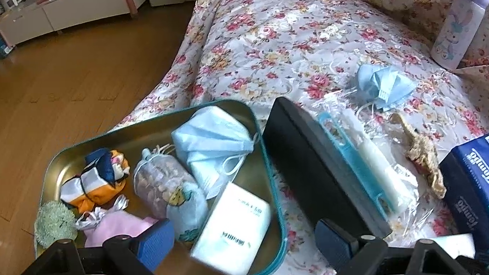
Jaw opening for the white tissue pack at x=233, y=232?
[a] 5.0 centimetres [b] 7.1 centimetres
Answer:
[a] 5.0 centimetres
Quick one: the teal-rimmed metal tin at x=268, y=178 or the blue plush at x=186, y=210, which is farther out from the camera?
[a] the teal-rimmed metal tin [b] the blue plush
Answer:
[a] the teal-rimmed metal tin
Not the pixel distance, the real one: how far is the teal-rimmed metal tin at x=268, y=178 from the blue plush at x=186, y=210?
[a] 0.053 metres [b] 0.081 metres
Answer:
[b] 0.081 metres
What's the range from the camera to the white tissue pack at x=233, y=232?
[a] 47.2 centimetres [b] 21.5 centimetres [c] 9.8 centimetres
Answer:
[b] 21.5 centimetres
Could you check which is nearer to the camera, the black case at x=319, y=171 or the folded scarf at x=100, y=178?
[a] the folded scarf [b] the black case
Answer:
[b] the black case
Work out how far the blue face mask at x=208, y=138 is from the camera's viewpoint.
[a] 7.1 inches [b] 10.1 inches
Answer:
[b] 10.1 inches
